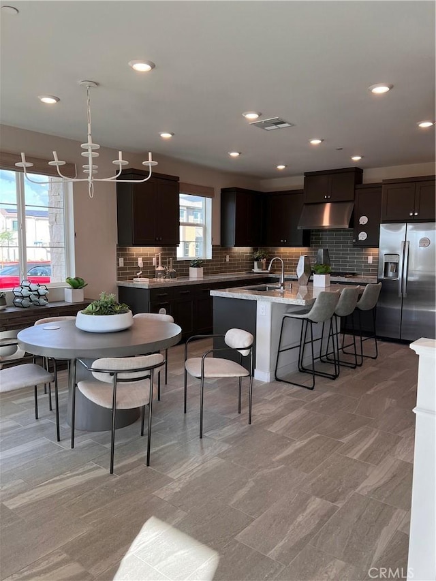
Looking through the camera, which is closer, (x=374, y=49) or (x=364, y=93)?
(x=374, y=49)

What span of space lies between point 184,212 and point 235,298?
286 cm

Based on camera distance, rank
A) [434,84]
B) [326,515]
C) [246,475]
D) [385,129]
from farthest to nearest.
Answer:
[385,129], [434,84], [246,475], [326,515]

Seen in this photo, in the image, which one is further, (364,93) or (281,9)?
(364,93)

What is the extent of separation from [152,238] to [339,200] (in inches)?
127

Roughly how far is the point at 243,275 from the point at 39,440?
4.93 meters

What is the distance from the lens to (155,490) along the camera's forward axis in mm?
2535

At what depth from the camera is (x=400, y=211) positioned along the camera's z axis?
6195mm

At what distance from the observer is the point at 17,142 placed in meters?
4.75

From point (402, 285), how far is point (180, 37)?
15.8 feet

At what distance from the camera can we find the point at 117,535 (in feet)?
7.02

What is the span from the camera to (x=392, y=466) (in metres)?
2.85

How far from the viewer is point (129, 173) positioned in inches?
223

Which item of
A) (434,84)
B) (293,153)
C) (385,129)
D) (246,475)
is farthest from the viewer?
(293,153)

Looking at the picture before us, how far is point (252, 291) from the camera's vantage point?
15.9ft

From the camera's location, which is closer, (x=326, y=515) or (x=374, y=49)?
(x=326, y=515)

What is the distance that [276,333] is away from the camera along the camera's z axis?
4547 millimetres

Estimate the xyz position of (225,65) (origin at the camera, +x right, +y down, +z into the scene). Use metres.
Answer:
(0.05, -1.60, 3.04)

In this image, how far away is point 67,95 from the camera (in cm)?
366

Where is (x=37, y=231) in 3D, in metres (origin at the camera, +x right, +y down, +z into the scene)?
(-2.17, -0.71, 5.11)

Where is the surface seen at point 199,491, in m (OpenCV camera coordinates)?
(-0.11, 1.20, 2.54)

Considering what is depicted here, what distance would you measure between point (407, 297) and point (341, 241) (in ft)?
6.10

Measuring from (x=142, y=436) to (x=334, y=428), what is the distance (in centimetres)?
153
